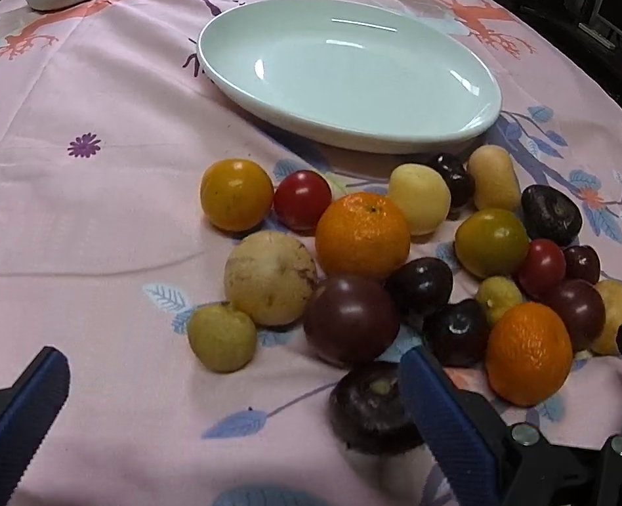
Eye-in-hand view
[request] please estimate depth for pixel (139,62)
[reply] It's roughly 31.3 centimeters from the lens.
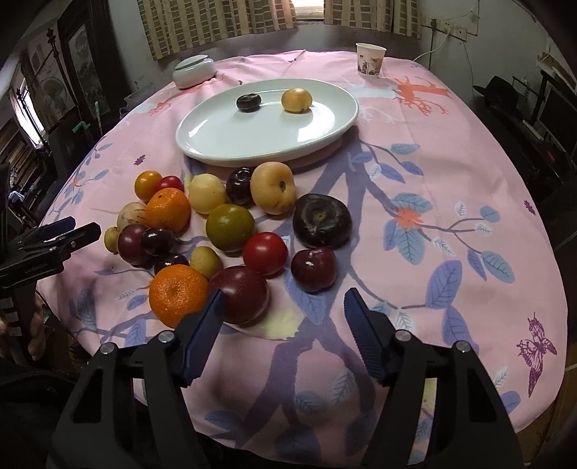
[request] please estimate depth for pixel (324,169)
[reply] It's roughly 22.8 centimeters from the lens.
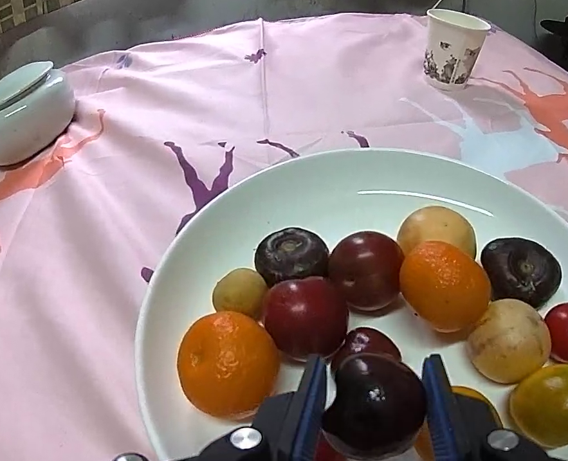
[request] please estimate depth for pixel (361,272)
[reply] It's roughly 18.6 centimeters from the lens.
